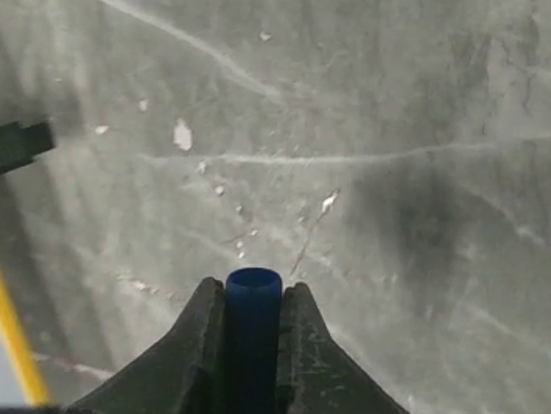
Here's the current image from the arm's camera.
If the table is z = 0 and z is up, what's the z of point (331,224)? Its height is 0 millimetres.
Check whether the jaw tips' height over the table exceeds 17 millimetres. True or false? True
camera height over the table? It's 161 millimetres up.
